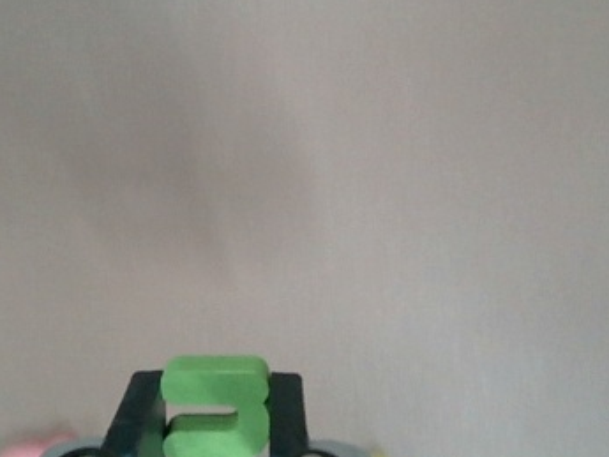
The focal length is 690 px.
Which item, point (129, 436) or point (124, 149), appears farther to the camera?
point (124, 149)

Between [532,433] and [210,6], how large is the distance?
18.6cm

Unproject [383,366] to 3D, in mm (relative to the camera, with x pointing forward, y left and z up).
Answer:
(245, -27, -48)

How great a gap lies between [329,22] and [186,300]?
10.8 centimetres

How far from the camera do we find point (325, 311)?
0.792ft

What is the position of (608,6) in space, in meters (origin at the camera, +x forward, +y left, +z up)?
(0.232, -0.102, 0.075)

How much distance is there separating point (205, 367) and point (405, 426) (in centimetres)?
11.8

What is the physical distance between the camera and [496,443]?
251mm

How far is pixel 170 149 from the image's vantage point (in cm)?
23.1

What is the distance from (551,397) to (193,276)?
13.2 cm

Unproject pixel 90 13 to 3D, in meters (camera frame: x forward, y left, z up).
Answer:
(0.224, 0.073, 0.073)

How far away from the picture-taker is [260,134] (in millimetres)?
232

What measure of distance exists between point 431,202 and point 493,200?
0.070 ft

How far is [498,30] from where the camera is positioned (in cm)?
23.2

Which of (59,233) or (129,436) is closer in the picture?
(129,436)

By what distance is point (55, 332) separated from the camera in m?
0.238

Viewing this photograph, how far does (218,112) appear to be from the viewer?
0.756 feet

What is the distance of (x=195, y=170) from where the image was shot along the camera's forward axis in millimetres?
233

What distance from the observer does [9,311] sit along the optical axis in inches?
9.28

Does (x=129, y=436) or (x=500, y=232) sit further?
(x=500, y=232)
